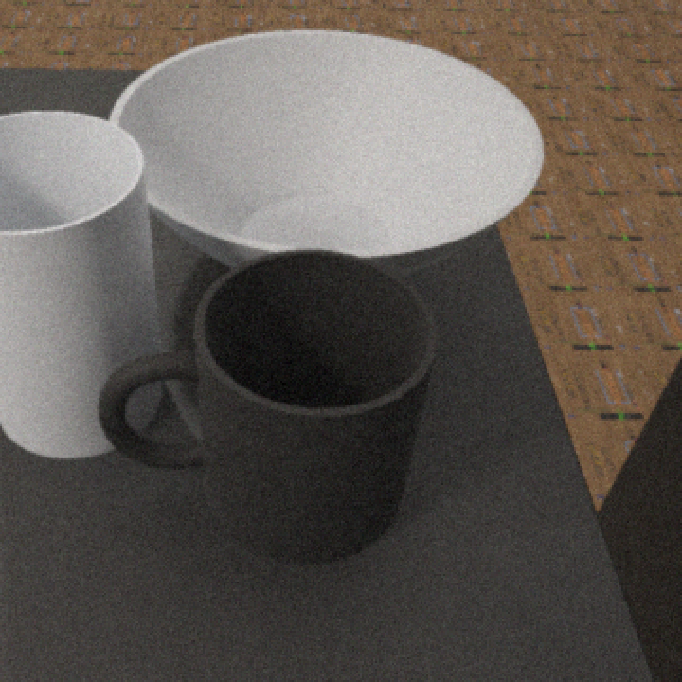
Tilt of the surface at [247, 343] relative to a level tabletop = 90 degrees
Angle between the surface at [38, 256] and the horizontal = 90 degrees
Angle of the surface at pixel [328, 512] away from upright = 0 degrees
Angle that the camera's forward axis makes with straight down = 46 degrees
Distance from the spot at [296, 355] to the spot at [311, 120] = 7.3in
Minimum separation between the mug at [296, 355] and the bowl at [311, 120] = 0.4in
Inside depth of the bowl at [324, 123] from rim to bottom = 2.7in
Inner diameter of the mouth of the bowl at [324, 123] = 7.8in
